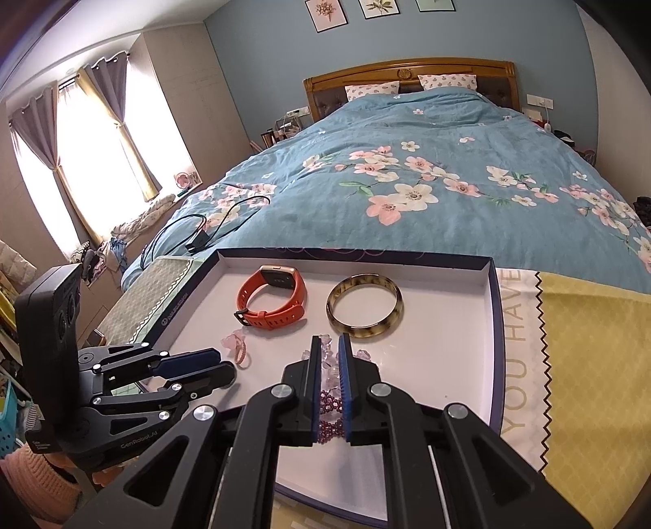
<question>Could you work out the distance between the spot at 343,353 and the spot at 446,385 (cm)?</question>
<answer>Roughly 8.6 cm.</answer>
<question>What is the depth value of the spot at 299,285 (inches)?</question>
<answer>About 8.5 in from the camera.</answer>
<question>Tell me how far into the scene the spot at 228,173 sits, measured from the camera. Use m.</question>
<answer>I'd estimate 1.090 m.</answer>
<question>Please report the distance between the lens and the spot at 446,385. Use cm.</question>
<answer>Looks like 13.8 cm.</answer>
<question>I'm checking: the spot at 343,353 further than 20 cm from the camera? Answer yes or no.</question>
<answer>no</answer>
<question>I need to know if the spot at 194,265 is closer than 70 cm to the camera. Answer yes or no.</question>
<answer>yes</answer>
